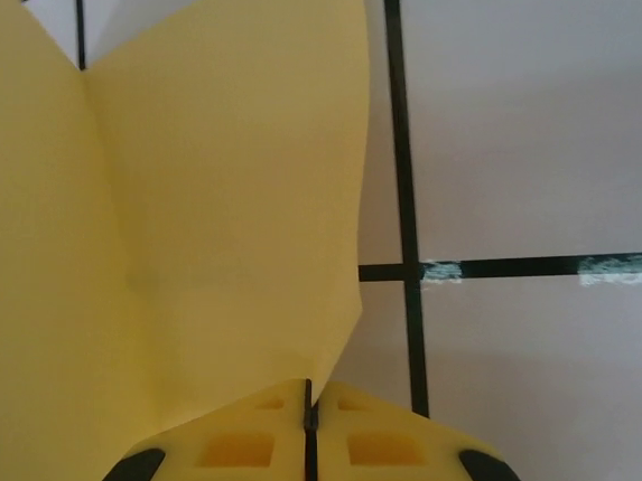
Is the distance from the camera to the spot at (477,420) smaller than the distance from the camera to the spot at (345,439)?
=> nope
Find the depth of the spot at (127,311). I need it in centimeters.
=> 13.2
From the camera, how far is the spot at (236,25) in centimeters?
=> 11.8
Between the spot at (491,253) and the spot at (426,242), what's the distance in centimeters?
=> 1.4
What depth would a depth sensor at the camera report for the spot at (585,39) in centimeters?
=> 9.1
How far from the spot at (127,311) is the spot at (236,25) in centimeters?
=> 8.8
